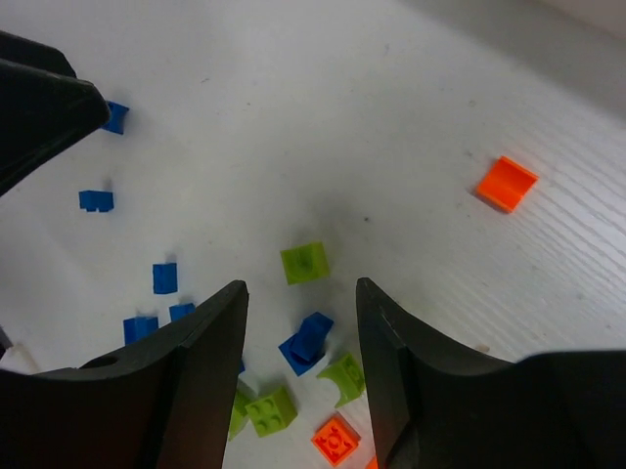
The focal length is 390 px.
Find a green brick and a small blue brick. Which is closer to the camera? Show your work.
Green brick: at (305, 263), depth ≈ 17.0 cm
Small blue brick: at (163, 273), depth ≈ 19.9 cm
Comparison: 17.0 < 19.9
Closer: green brick
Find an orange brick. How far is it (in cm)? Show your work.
Location: (507, 183)
Edge pixels: (493, 203), (519, 166)
Apparent size = sqrt((519 - 493)^2 + (203 - 166)^2) = 45 px
Real size ≈ 1.6 cm
Distance from the camera = focal length * real size / apparent size = 390 * 1.6 / 45 = 13.9 cm
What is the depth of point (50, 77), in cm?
10.8
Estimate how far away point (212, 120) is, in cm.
19.6
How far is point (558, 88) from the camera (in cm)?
14.2
